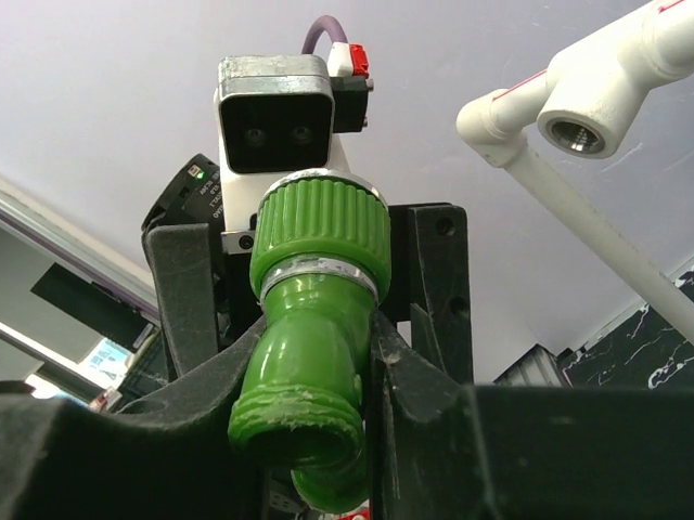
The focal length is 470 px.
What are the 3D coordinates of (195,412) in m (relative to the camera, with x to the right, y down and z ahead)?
(-0.023, 0.023, 0.072)

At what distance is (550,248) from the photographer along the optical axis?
653 millimetres

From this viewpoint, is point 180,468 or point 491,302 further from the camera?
point 491,302

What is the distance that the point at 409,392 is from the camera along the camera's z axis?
0.08 m

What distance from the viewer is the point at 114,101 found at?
613 mm

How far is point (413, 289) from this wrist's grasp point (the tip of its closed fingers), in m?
0.05

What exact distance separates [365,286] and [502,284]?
611 millimetres

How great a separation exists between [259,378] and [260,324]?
0.04 meters

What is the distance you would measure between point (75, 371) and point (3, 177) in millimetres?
2447

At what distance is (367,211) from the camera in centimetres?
11.9

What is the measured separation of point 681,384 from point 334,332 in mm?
560

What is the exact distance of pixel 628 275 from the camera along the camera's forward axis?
0.38 metres

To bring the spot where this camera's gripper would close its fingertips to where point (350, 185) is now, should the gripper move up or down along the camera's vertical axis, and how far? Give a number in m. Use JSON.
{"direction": "up", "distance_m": 0.038}

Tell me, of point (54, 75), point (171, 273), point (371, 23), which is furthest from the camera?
point (54, 75)

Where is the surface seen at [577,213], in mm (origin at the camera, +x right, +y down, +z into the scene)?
(175, -35, 354)

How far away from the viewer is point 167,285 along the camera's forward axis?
16.6cm

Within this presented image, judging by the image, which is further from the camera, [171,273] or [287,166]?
[287,166]

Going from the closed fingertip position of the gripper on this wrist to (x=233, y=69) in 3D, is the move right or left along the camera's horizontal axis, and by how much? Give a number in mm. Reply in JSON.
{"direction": "left", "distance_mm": 34}

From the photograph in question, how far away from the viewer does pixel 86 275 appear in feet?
2.18

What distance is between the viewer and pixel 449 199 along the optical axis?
632mm

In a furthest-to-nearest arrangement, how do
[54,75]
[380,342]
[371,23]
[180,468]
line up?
[54,75] > [371,23] > [380,342] > [180,468]

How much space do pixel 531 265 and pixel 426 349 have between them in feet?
1.79

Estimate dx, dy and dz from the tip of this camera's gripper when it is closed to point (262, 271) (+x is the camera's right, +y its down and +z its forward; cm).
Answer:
(-1.3, -1.6, -3.5)

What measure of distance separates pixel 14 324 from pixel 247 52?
287.6 cm

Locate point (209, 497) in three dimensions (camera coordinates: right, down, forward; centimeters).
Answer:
(-2.2, 3.8, 7.5)

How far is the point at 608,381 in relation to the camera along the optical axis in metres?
0.58

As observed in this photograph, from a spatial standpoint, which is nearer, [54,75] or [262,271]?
[262,271]
